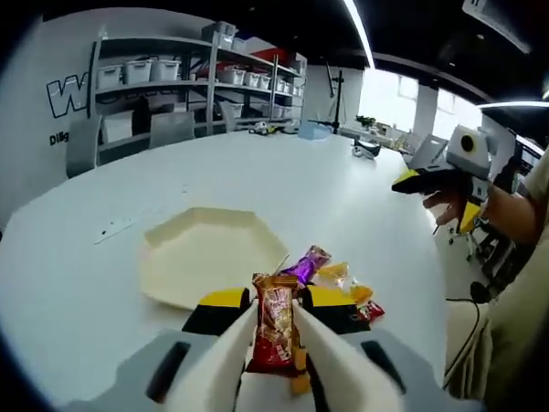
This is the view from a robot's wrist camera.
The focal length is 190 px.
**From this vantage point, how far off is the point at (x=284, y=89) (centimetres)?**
Its depth is about 342.0 centimetres.

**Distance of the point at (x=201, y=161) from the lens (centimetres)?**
65.8 centimetres from the camera.

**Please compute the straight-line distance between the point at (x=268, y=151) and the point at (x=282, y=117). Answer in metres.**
Roughly 3.350 metres in a straight line.

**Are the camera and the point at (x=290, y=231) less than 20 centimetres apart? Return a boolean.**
False

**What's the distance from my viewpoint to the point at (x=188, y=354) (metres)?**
Somewhere near 0.046 metres.

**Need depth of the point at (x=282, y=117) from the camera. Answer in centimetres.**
Looks like 377.4 centimetres.

